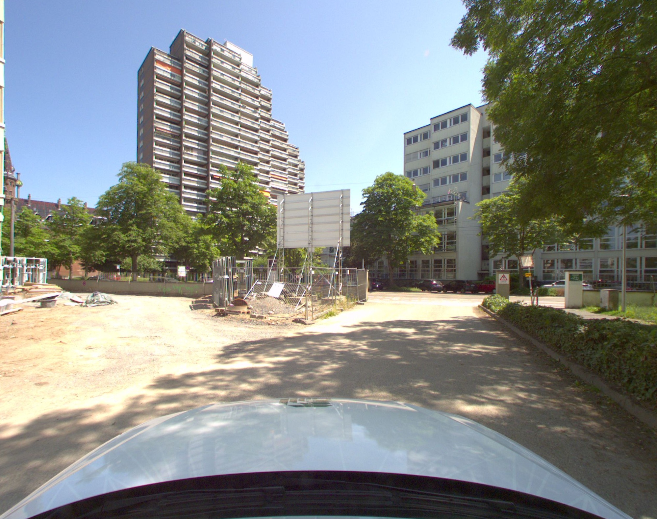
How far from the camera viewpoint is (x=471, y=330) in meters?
9.52

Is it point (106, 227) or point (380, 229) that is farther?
point (380, 229)

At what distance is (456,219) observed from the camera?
44.9m

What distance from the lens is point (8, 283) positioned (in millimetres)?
19944

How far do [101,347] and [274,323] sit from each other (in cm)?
510

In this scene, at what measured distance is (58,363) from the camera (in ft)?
17.7

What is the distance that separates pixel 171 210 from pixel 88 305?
1865cm

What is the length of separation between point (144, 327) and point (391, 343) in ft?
25.2

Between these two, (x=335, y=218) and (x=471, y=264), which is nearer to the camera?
(x=335, y=218)

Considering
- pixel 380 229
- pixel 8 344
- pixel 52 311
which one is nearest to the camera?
pixel 8 344

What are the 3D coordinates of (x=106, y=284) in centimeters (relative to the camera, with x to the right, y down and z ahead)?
(-1993, 219, 2676)

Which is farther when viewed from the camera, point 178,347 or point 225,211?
point 225,211

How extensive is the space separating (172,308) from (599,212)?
59.1 ft

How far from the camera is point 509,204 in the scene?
30.2ft

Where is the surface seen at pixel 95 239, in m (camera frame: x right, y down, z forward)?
(-21.99, -1.89, 28.27)

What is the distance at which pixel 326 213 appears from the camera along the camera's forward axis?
20.5 m

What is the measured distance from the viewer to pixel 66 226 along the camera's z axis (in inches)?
1389

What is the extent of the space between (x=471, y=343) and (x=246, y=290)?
15.8m

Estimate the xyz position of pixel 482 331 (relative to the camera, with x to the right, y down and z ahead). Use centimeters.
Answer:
(436, 204, 945)

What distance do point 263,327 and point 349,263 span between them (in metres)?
34.3

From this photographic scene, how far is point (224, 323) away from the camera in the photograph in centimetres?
1060

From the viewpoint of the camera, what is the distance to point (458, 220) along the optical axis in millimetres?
44215

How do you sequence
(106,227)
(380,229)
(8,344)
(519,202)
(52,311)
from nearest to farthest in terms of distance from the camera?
(8,344) → (519,202) → (52,311) → (106,227) → (380,229)
